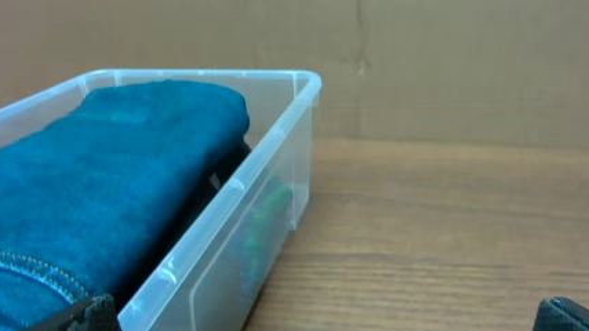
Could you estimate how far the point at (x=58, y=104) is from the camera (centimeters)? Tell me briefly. The depth is 47.4 cm.
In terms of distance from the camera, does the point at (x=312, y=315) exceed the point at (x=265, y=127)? no
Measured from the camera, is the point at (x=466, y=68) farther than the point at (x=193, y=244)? yes
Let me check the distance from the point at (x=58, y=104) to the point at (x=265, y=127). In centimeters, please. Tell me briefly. About 21.3 cm.
